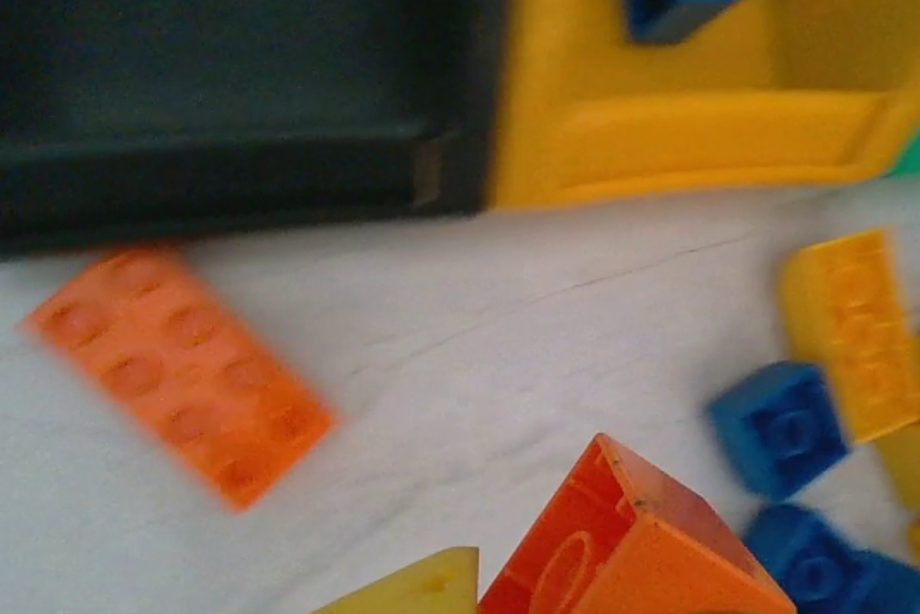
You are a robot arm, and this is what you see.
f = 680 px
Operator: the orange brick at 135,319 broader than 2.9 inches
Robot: nope
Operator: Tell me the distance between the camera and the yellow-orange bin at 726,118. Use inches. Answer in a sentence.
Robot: The yellow-orange bin at 726,118 sits about 7 inches away.
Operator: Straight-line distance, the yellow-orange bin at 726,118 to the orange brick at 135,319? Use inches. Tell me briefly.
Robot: About 6 inches.
